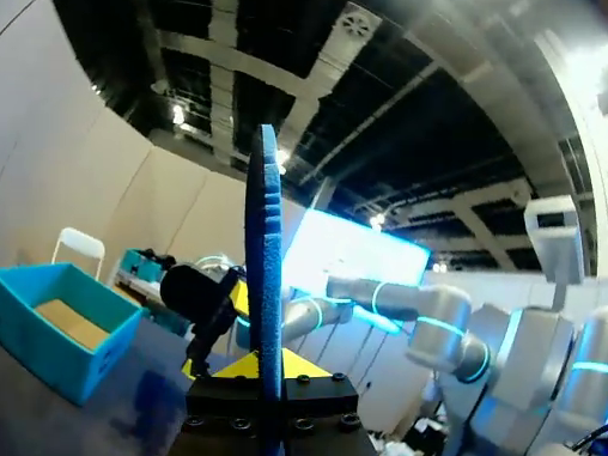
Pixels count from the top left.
depth check: the insole @ 268,320 vs point 309,304, which is farther
Answer in a sentence.
Answer:
For the insole @ 268,320 versus point 309,304, the deeper object is point 309,304.
Looking at this photo, would you say point 395,134 is nearer to the camera than point 233,111? Return a boolean.
Answer:
True
point 384,344 further from lens than point 289,146
Return a boolean.
Answer:
False
